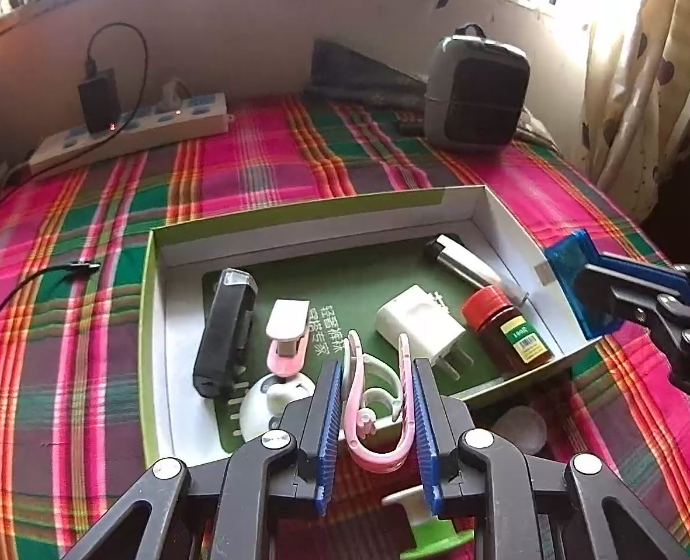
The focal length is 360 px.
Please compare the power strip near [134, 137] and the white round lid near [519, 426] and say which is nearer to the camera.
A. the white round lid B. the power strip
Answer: A
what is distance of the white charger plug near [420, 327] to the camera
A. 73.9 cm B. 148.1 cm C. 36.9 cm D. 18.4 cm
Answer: D
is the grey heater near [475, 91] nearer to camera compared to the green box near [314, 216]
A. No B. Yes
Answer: A
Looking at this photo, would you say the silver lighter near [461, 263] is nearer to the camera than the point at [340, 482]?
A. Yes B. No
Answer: B
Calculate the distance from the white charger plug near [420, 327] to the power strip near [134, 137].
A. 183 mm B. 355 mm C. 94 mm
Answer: B
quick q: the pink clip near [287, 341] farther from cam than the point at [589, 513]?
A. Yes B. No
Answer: A
